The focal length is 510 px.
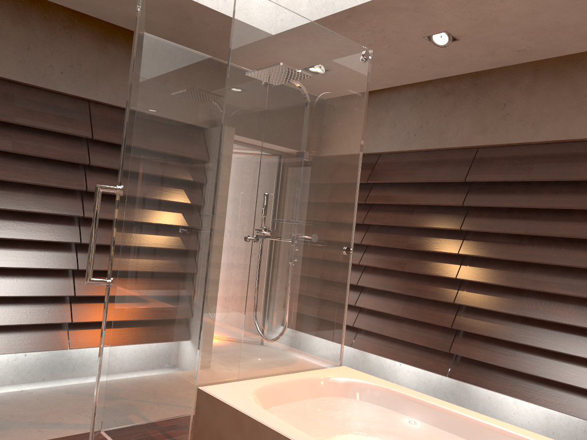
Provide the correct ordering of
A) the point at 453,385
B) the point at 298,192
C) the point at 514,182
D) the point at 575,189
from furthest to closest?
the point at 453,385, the point at 514,182, the point at 575,189, the point at 298,192

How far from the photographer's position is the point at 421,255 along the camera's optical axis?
4.26 meters

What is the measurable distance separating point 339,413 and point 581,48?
105 inches

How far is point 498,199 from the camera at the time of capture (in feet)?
12.3

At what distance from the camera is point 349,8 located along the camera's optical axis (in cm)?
294

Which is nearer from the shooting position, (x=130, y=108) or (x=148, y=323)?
(x=130, y=108)

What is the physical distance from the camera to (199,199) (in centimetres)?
310

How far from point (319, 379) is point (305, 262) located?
56cm

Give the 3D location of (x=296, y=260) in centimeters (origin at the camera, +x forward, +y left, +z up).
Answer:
(245, -2, -20)

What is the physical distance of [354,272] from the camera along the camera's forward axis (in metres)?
4.75

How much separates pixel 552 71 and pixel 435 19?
1182mm

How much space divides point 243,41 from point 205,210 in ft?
4.01

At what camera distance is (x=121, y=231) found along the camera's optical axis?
2.63 meters

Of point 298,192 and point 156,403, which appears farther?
point 156,403

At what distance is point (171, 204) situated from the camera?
298 cm

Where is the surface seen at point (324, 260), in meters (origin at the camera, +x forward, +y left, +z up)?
(2.58, -0.16, -0.21)

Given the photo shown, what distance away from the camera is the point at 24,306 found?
3.45 m

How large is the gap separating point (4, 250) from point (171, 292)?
49.6 inches

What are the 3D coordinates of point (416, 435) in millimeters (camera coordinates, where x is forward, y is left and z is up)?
(2031, -491, -862)

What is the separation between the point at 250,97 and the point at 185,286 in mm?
1335

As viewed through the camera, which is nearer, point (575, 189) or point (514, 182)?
point (575, 189)

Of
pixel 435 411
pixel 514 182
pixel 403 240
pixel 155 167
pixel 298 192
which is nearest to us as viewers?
pixel 435 411

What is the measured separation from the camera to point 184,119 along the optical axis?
3004mm
